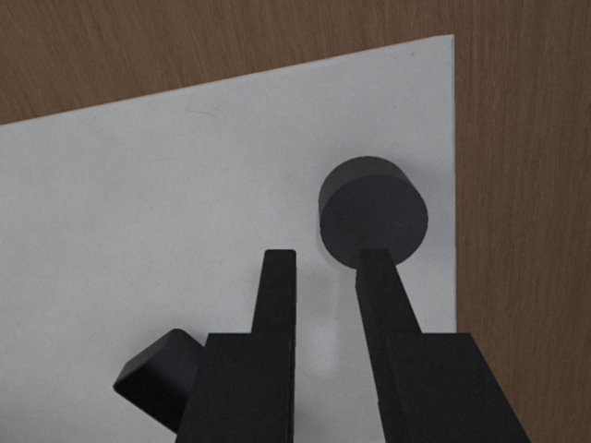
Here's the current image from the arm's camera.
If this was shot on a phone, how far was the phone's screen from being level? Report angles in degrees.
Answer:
25
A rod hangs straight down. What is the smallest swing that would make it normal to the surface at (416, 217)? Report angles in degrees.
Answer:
0
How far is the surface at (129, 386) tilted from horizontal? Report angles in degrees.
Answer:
90
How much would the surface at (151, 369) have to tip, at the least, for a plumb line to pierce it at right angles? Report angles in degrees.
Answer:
0
